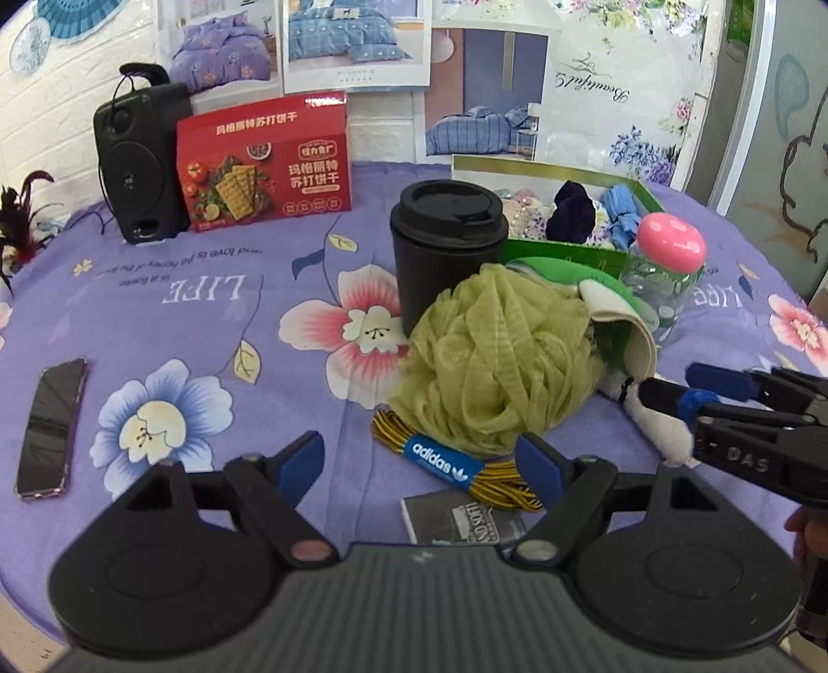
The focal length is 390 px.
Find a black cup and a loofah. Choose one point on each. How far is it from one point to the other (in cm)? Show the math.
Black cup: at (448, 249), depth ≈ 24.1 cm
Loofah: at (492, 357), depth ≈ 18.5 cm
Difference in the image plane ≈ 6.9 cm
Depth difference = 24.1 - 18.5 = 5.6 cm
Distance = √(difference in the image plane² + depth difference²) = √(6.9² + 5.6²) = 8.9 cm
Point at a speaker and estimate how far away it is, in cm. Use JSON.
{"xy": [140, 166], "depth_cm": 36.1}
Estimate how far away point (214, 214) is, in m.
0.44
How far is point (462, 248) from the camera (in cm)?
24.1
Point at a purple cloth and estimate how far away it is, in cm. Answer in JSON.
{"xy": [207, 290], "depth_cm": 35.8}
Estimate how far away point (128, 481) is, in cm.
20.3
